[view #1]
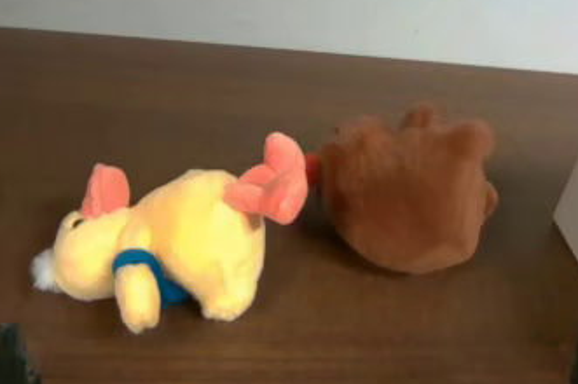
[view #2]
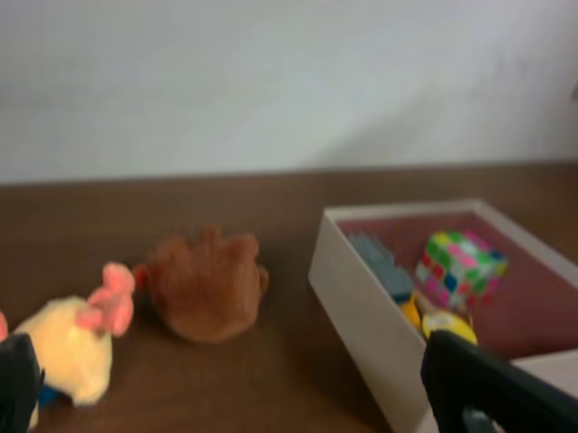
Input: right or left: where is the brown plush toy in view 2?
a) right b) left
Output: b) left
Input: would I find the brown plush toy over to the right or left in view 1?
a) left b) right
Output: b) right
